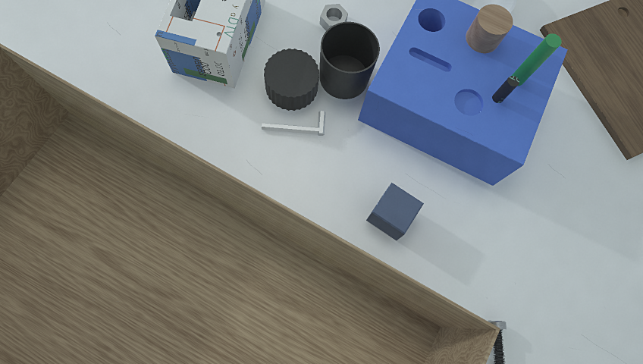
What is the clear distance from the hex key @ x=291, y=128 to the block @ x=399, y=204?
3 inches
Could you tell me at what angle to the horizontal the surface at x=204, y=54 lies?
90°
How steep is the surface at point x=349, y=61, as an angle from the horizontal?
0°
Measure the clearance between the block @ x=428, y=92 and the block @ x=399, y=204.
2 inches
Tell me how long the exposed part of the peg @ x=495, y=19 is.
1 inch
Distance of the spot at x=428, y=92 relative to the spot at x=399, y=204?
4 inches
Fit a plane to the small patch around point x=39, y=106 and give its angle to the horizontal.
90°
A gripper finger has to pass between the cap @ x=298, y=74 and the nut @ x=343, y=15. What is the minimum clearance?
2 inches
